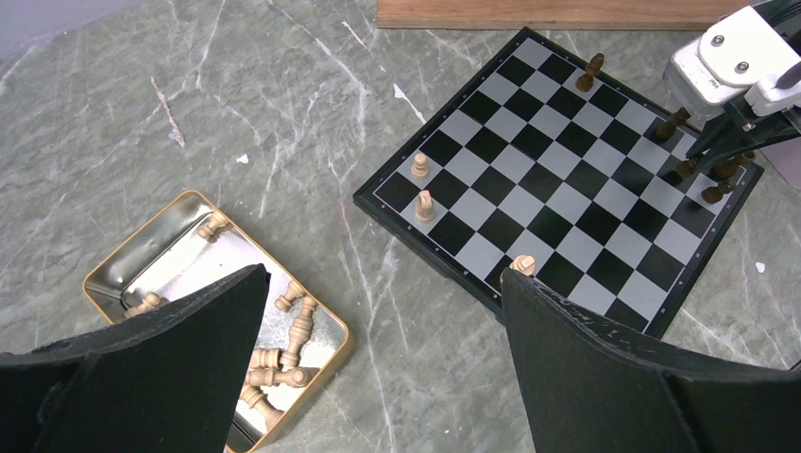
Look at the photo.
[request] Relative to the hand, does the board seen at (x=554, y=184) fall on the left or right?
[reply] Right
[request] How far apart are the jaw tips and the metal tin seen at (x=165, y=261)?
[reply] 0.300 meters
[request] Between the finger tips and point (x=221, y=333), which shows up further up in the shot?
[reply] The finger tips
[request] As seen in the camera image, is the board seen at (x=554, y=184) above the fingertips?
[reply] Yes
